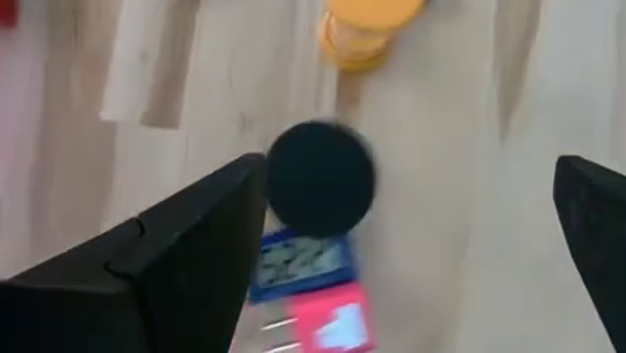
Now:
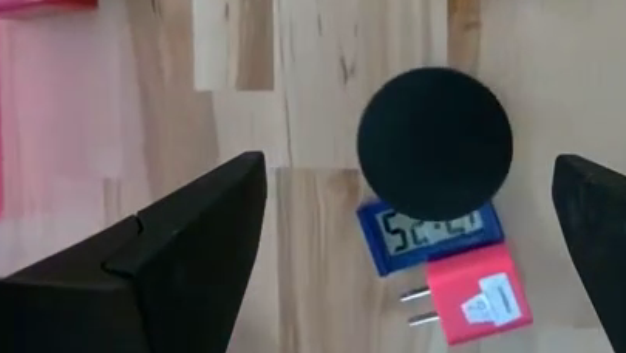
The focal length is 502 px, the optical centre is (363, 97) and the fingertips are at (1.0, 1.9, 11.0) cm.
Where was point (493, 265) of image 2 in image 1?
[348, 297]
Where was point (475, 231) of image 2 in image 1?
[334, 270]
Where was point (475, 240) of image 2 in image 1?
[334, 278]
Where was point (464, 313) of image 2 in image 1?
[320, 338]
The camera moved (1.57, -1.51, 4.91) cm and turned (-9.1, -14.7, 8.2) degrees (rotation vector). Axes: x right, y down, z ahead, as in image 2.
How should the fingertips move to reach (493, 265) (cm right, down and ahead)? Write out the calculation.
Same point in image 1: (348, 297)
Lens distortion: small
With the camera's turn undone = (348, 297) rotated by (9.1, 14.7, -8.2) degrees = (499, 205)
Shift in y = 205 - 265 = -60 px
Pixels from centre = 205 - 97 = 108 px
Depth = (focal length × move down - pixels from centre × move ahead) / shift = (502 × (-1.51) - 108 × 4.91) / (-60) = (-758.02 - 530.28) / (-60) = -1288.3 / (-60) = 21.5 cm
Right of the camera = (x - centre x) × depth / focal length = (493 - 363) × 21.5 / 502 = 5.6 cm
Down from the camera = (y - centre y) × depth / focal length = (265 - 97) × 21.5 / 502 = 7.2 cm
Offset = (right, down, depth) - fingertips = (5.6, 7.2, 21.5) - (1.0, 1.9, 11.0) = (4.6, 5.3, 10.5) cm
Between the fingers? no
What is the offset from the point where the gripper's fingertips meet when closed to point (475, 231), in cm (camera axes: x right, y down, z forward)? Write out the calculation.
Same point in image 1: (334, 270)
Lens distortion: small
With the camera's turn undone = (334, 270) rotated by (9.1, 14.7, -8.2) degrees = (482, 181)
Shift in y = 181 - 231 = -50 px
Pixels from centre = 181 - 97 = 84 px
Depth = (focal length × move down - pixels from centre × move ahead) / shift = (502 × (-1.51) - 84 × 4.91) / (-50) = (-758.02 - 412.44) / (-50) = -1170.46 / (-50) = 23.4 cm
Right of the camera = (x - centre x) × depth / focal length = (475 - 363) × 23.4 / 502 = 5.2 cm
Down from the camera = (y - centre y) × depth / focal length = (231 - 97) × 23.4 / 502 = 6.2 cm
Offset = (right, down, depth) - fingertips = (5.2, 6.2, 23.4) - (1.0, 1.9, 11.0) = (4.2, 4.3, 12.4) cm
Between the fingers? no
